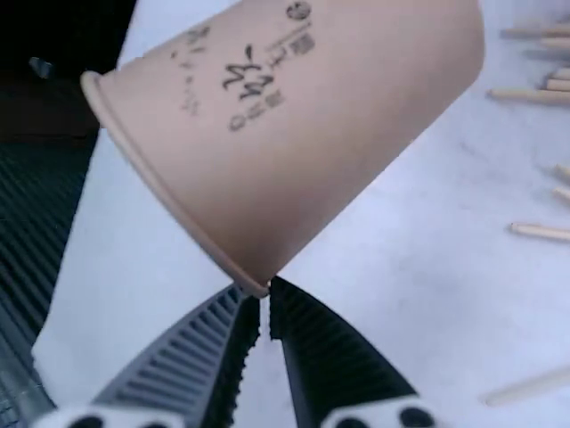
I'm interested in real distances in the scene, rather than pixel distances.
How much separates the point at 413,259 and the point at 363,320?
56 millimetres

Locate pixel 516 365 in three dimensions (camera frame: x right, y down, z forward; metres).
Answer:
(0.130, 0.086, 0.227)

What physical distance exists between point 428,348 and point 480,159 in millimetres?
118

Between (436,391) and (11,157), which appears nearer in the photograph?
(436,391)

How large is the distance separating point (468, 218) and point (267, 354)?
0.589ft

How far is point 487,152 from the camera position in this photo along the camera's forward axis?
0.218 meters

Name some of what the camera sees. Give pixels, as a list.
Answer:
- held cup [293, 134]

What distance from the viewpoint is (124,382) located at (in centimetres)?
11.7

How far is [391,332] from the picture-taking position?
10.26 inches

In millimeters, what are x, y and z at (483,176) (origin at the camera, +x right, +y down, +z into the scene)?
(108, -20, 221)

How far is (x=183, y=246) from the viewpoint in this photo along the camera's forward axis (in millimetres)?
342

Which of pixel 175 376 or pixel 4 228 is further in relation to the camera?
pixel 4 228

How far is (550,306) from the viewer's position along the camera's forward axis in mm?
215

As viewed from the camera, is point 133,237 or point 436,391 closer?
point 436,391

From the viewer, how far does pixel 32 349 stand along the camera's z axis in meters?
0.491

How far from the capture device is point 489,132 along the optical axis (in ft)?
0.710

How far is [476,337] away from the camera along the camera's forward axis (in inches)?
9.28

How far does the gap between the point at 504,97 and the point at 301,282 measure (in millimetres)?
169
